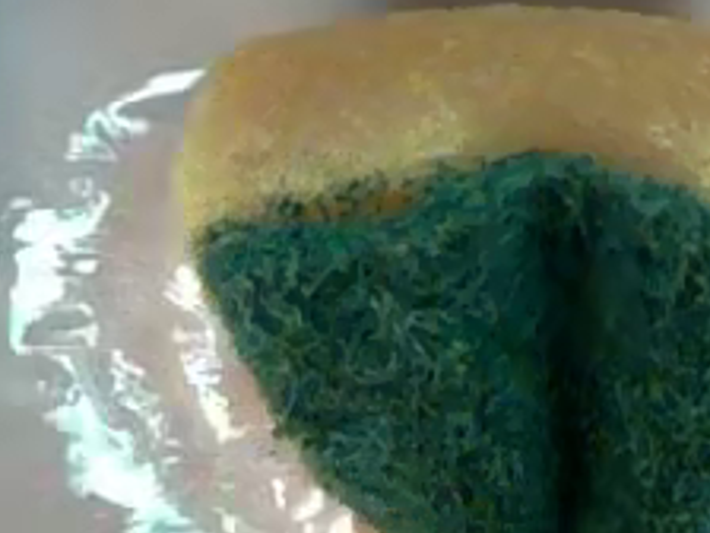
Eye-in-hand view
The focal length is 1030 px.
Operator: Need to know the nearer one: the sponge at column 572, row 331 or the surface at column 299, row 14.
Robot: the sponge at column 572, row 331
Operator: Less than 0.04 m between the lens and the surface at column 277, row 372? True or false?
Robot: false
Operator: Of the two, the surface at column 4, row 410 and the surface at column 331, row 394, which is closest to the camera?
Robot: the surface at column 331, row 394
